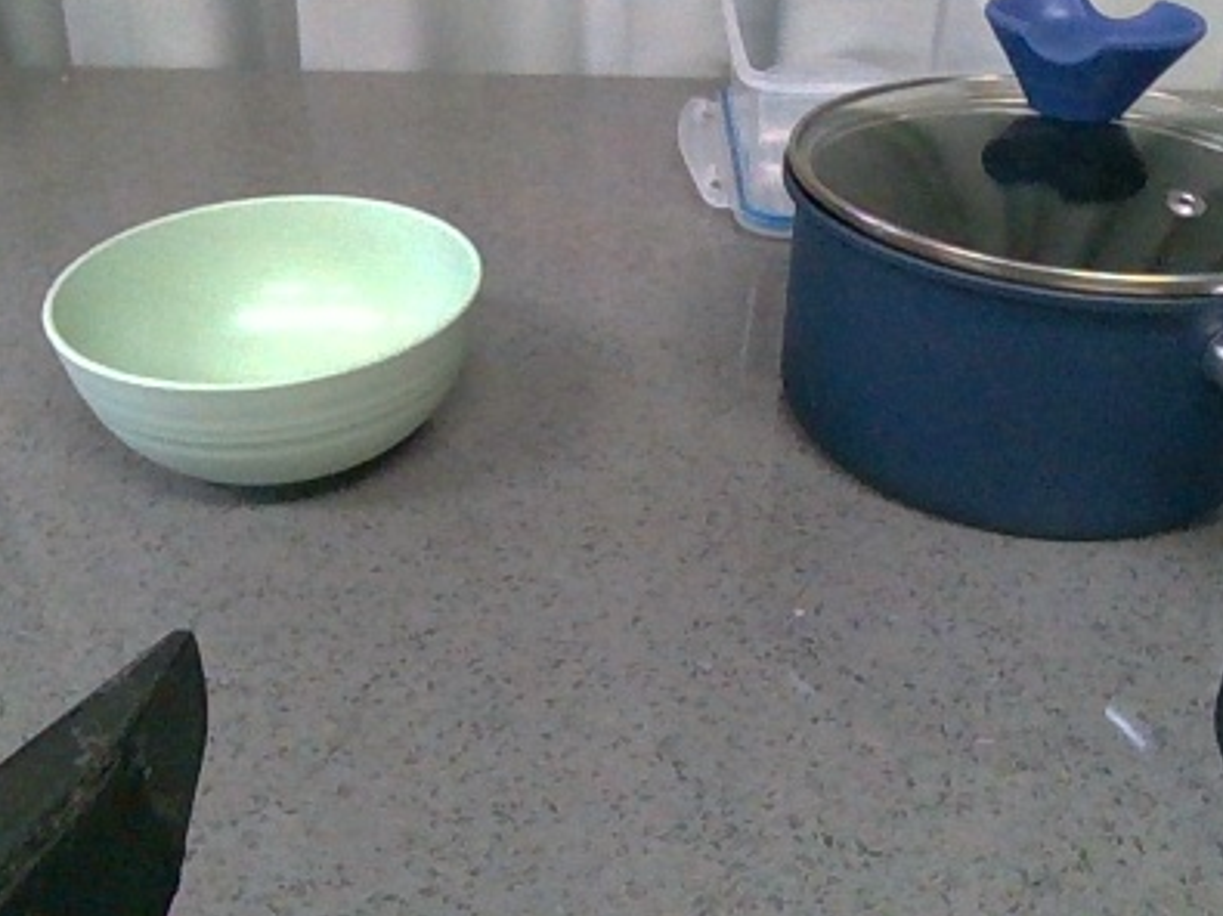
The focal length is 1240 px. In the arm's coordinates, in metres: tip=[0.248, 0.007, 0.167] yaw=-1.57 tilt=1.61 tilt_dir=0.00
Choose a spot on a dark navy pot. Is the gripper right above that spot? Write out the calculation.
Dark navy pot: pixel (1072, 329)
Spot straight below the gripper: below the image
Error right in the image ≈ 0.119 m
Error up in the image ≈ 0.221 m
Image right, in the arm's axes = (cos(yaw), sin(yaw)) = (cos(-1.57), sin(-1.57)) = (0.001, -1.000)
Image up, in the arm's axes = (-sin(yaw), cos(yaw)) = (1.000, 0.001)
Move = error right * image right + error up * image up = 0.119 * (0.001, -1.000) + 0.221 * (1.000, 0.001) = (0.221, -0.119) m
New position = tip + move = (0.248, 0.007) + (0.221, -0.119) = (0.469, -0.112) m
Length of the move = sqrt(0.221^2 + (-0.119)^2) = 0.251 m
Lined up (within 0.02 m)? 0.251 >= 0.02, so no
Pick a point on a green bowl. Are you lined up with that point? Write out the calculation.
Green bowl: pixel (267, 332)
Spot straight below the gripper: below the image
Error right in the image ≈ -0.129 m
Error up in the image ≈ 0.330 m
Image right, in the arm's axes = (cos(yaw), sin(yaw)) = (cos(-1.57), sin(-1.57)) = (0.001, -1.000)
Image up, in the arm's axes = (-sin(yaw), cos(yaw)) = (1.000, 0.001)
Move = error right * image right + error up * image up = -0.129 * (0.001, -1.000) + 0.330 * (1.000, 0.001) = (0.330, 0.129) m
New position = tip + move = (0.248, 0.007) + (0.330, 0.129) = (0.578, 0.136) m
Length of the move = sqrt(0.330^2 + 0.129^2) = 0.354 m
Lined up (within 0.02 m)? 0.354 >= 0.02, so no
